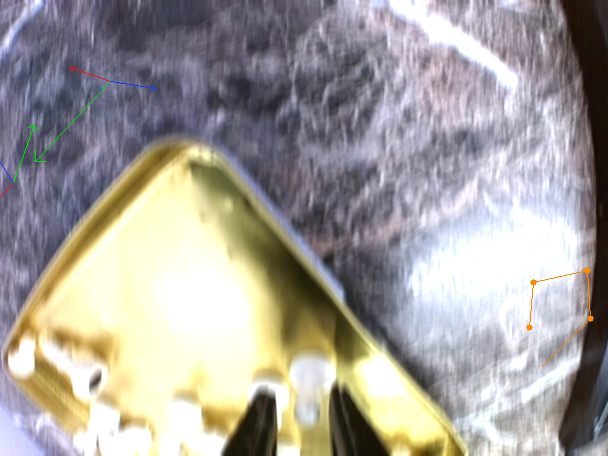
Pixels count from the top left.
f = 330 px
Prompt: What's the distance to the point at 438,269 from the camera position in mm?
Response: 91

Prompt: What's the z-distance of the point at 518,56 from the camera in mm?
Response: 67

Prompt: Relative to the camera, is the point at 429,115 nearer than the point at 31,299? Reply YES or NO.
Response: YES

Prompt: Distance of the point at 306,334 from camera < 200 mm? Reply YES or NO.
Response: YES

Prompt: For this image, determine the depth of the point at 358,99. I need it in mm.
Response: 78

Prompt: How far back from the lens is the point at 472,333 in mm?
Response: 97

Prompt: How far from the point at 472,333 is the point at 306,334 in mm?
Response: 57

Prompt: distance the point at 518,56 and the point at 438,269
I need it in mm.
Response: 67

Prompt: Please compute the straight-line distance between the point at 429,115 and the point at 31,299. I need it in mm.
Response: 152

